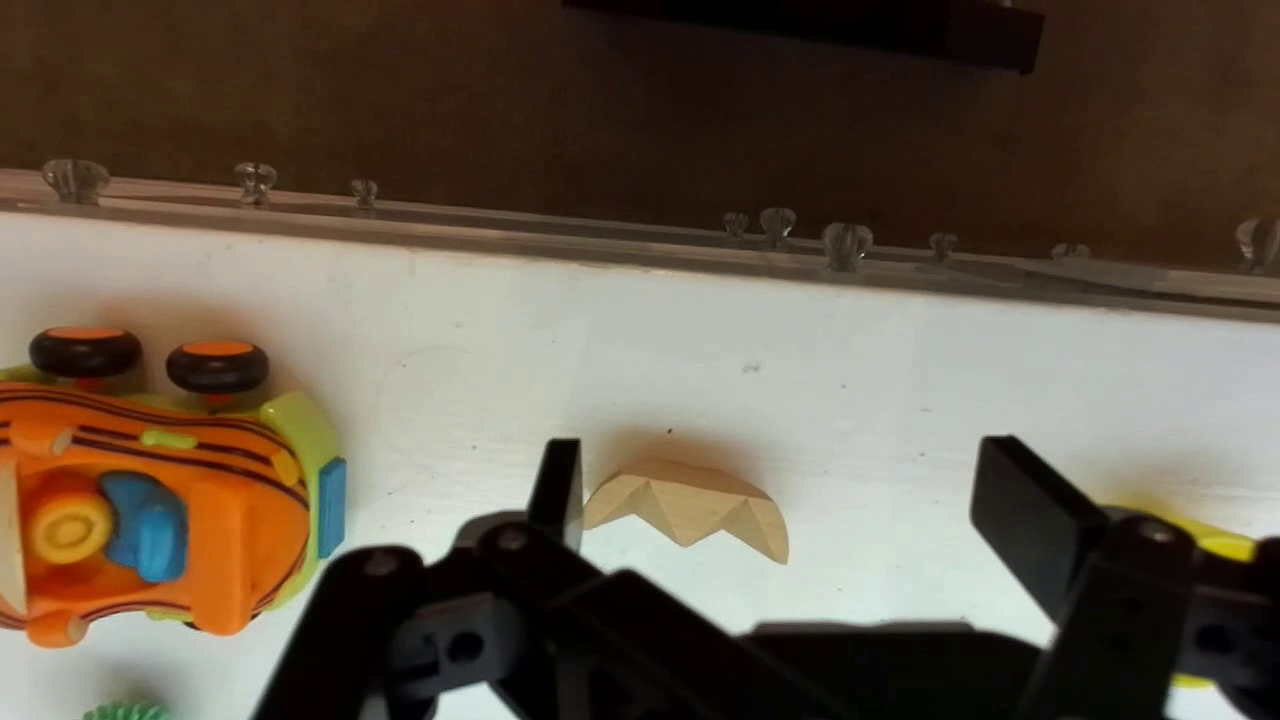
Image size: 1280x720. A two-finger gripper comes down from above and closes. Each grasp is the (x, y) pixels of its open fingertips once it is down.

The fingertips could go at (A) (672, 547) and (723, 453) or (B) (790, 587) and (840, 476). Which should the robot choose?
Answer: A

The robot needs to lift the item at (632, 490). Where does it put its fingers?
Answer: [[682, 556], [714, 444]]

